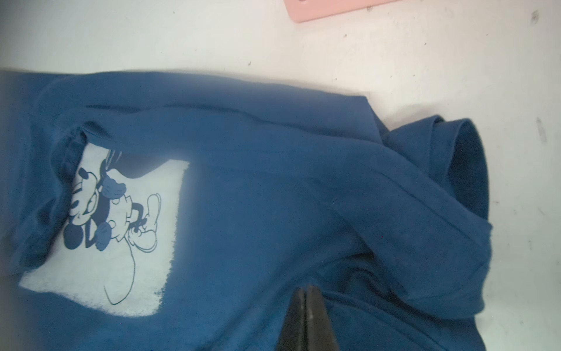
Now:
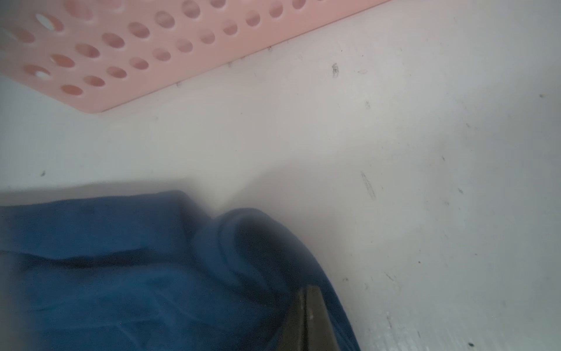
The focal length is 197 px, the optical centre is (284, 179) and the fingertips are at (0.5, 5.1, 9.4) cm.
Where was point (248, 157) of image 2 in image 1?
[424, 84]
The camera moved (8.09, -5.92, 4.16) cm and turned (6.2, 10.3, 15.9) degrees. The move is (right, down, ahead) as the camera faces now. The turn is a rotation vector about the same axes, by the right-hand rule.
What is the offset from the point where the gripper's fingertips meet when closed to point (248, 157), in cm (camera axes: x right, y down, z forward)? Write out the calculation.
Same point in image 1: (424, 84)
Lens distortion: small
Without the rotation = (424, 84) rotated by (-6.2, -10.3, -15.9) degrees = (348, 91)
Disparity in x = 348 - 248 = 100 px
Pixels from centre = 348 - 284 = 64 px
Depth = (focal length × move right - pixels from centre × move ahead) / disparity = (197 × 8.09 - 64 × 4.16) / 100 = (1593.73 - 266.24) / 100 = 1327.49 / 100 = 13.3 cm
Right of the camera ≈ -2.4 cm
Down from the camera ≈ -1.3 cm
Offset = (right, down, depth) - fingertips = (-2.4, -1.3, 13.3) - (0.5, 5.1, 9.4) = (-2.9, -6.4, 3.9) cm
Between the fingers? no
